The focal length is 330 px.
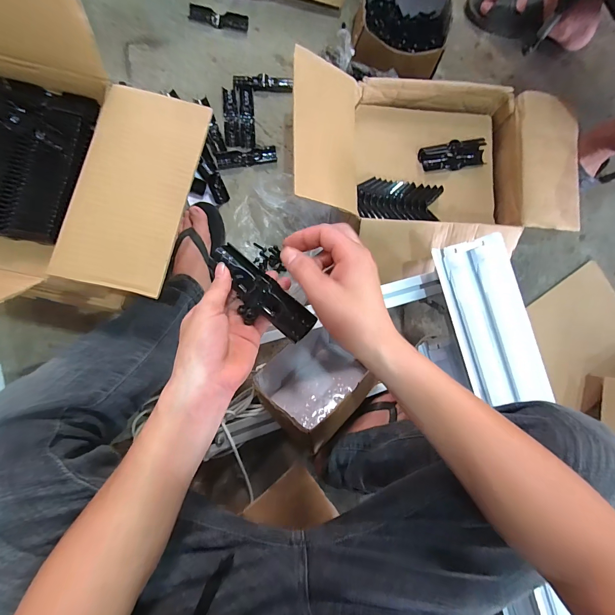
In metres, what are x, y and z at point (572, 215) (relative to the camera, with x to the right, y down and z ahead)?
(0.522, -0.181, 0.642)

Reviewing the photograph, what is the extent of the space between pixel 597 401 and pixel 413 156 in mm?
654

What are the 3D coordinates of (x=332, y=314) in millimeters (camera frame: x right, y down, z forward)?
(21, 6, 269)

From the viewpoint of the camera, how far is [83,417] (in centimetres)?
32.9

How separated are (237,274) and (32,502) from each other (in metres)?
0.251

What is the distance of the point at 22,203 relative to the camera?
1.481ft

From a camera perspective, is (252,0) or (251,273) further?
(252,0)

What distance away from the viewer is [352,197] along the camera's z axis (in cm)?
58.2

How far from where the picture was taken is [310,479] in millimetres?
532

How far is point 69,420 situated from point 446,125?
0.817 metres

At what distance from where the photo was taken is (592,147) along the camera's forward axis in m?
0.700

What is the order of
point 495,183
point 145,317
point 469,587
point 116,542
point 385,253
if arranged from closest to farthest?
point 116,542 → point 469,587 → point 145,317 → point 385,253 → point 495,183

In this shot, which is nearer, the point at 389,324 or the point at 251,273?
the point at 389,324

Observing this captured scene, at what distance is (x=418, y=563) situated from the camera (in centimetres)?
33.2

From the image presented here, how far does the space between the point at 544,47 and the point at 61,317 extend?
4.438 feet

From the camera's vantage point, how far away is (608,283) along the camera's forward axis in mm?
757

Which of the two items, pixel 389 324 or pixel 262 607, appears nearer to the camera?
pixel 389 324

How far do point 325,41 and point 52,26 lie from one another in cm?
61.0

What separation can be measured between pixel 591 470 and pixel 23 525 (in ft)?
1.525

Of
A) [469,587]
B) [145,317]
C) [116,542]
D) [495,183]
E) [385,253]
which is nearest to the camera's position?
[116,542]

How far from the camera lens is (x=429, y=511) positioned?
343mm

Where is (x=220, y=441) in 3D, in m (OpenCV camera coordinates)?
(-0.161, 0.247, 0.600)

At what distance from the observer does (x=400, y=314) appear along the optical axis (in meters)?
0.716
